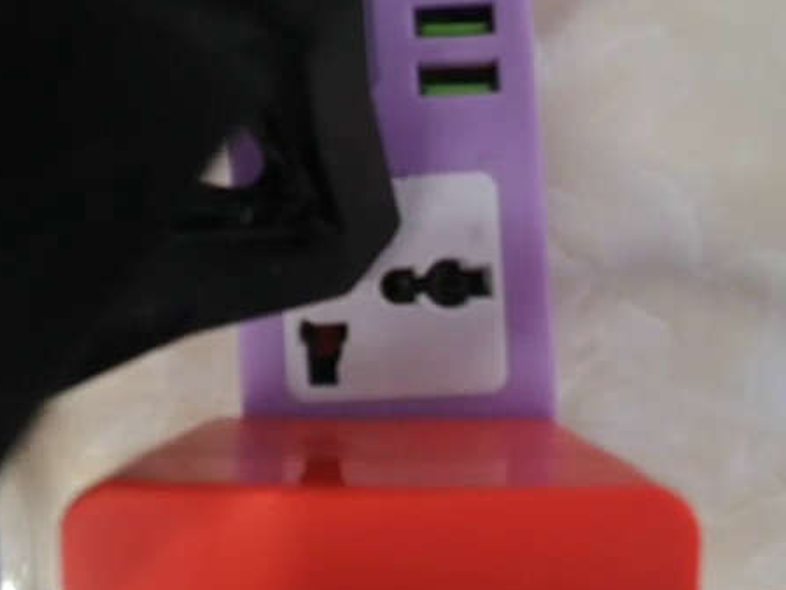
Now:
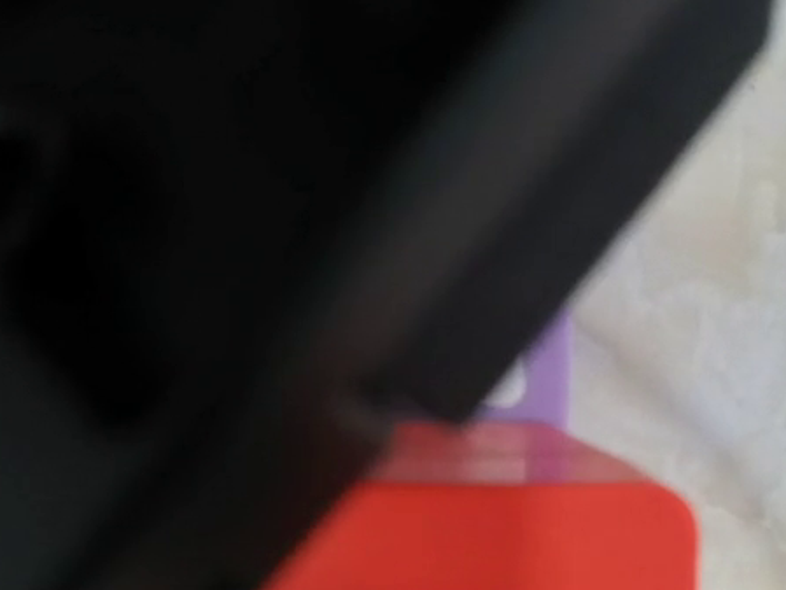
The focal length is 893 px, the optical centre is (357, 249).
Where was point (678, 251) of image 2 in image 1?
[741, 216]
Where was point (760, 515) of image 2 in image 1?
out of view
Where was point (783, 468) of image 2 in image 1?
out of view
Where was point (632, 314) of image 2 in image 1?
[693, 286]
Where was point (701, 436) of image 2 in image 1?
[775, 416]
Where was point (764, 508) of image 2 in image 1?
out of view
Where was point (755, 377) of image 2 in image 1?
out of view
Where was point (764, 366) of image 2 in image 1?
out of view
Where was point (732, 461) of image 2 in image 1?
out of view
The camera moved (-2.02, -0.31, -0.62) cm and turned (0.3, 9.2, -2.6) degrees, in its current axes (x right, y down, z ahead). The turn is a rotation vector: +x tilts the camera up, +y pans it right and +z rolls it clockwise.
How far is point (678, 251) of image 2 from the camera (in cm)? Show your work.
Same point in image 1: (741, 216)
Lens distortion: too large to triangulate
Estimated depth: about 18.5 cm
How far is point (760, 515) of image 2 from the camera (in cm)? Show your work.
Same point in image 1: out of view, so can't triangulate
Estimated depth: about 18.6 cm
